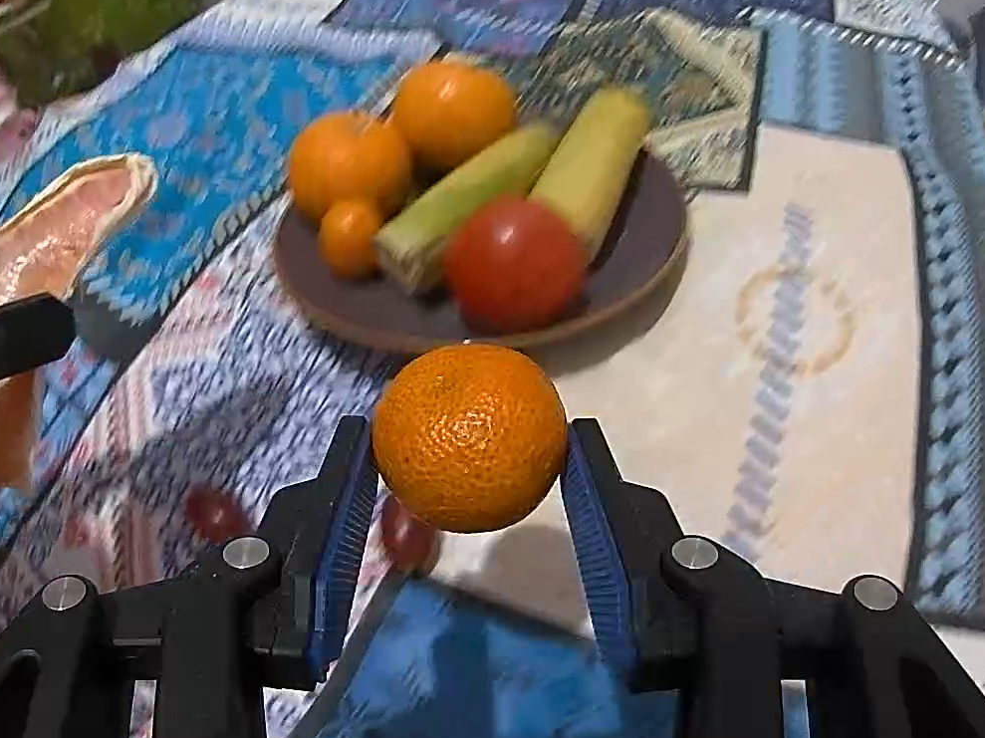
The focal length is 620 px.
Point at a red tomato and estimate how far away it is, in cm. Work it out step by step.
Pixel: (517, 264)
Edges: (455, 298), (573, 234)
Span in the image = sqrt((573 - 455)**2 + (298 - 234)**2) = 134 px
Physical span ~ 4.8 cm
Depth = focal length * physical span / span in the image = 620 * 4.8 / 134 = 22.2 cm
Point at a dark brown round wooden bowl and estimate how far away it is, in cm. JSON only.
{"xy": [372, 314], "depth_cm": 25.1}
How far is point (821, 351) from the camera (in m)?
0.219
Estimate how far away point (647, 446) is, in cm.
20.9
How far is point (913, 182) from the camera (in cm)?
26.0
